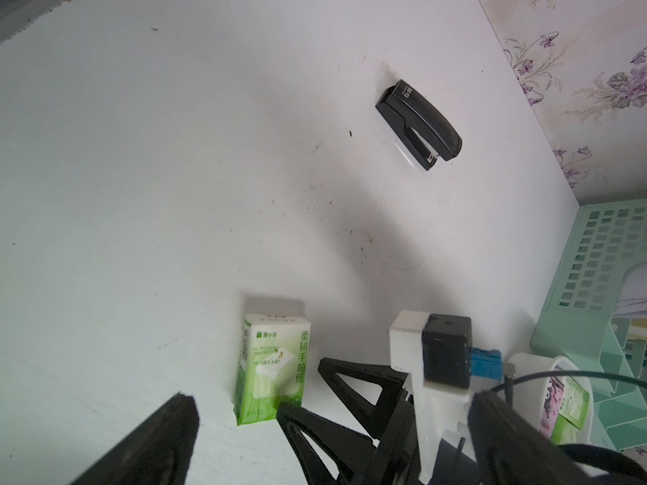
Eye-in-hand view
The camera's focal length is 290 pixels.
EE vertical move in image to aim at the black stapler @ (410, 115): up
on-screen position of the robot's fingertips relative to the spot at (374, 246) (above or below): below
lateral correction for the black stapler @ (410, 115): 0.083m right
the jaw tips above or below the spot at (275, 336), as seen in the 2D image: below
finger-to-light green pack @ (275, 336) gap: 0.147m
